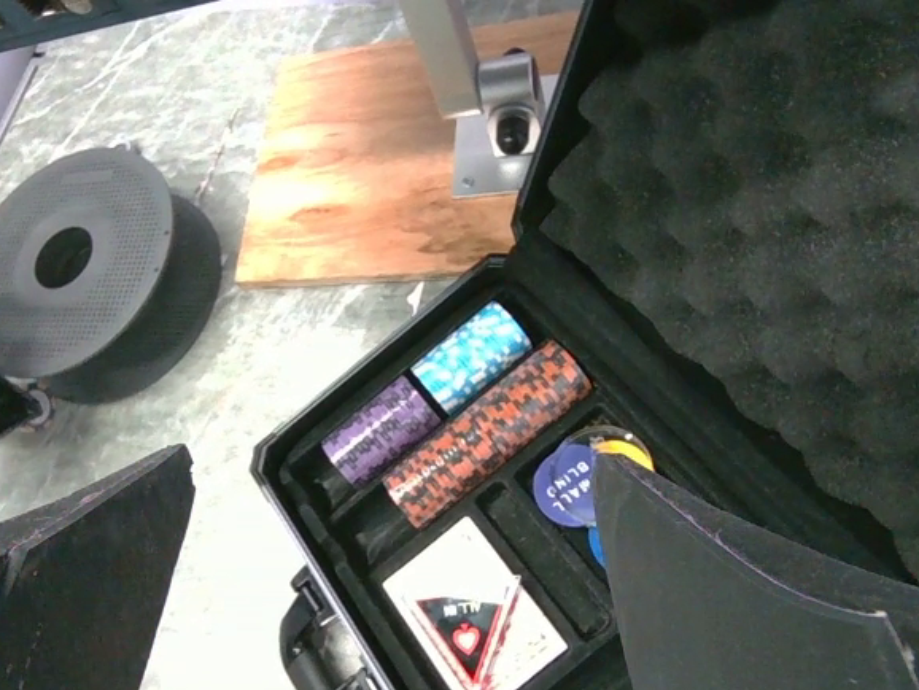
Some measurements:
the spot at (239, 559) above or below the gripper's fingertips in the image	below
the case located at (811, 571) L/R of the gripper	right
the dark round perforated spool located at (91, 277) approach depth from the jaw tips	30.5 centimeters
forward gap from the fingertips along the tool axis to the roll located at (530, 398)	16.8 centimeters
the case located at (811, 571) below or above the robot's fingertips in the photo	below
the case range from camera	8.2 centimeters
